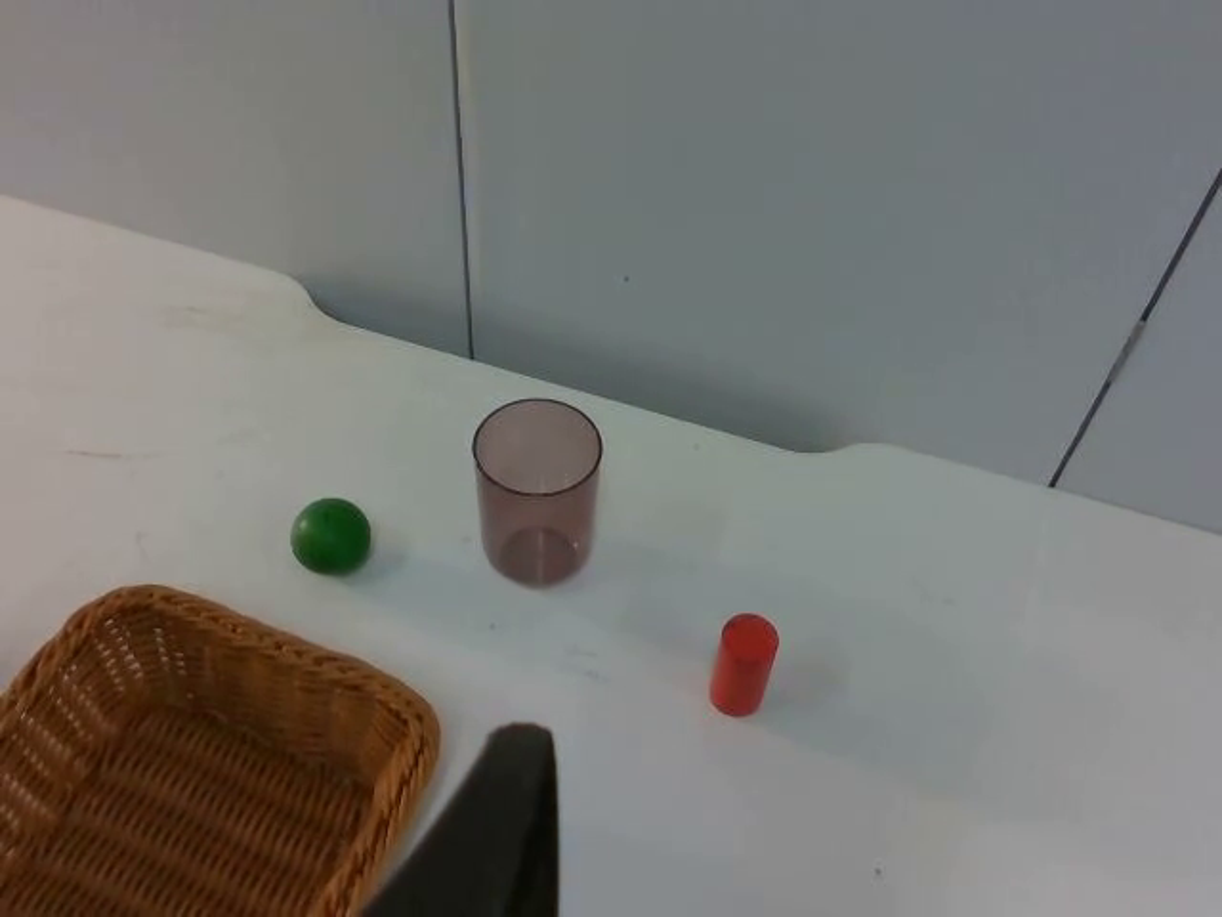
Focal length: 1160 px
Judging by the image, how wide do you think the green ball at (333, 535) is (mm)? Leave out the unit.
44

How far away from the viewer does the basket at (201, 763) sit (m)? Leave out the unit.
0.591

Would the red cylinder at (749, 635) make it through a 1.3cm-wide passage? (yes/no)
No.

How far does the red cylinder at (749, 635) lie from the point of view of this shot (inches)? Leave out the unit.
23.5

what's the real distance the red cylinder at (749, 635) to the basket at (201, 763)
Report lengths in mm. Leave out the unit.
285

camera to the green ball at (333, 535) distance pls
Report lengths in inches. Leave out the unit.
25.7

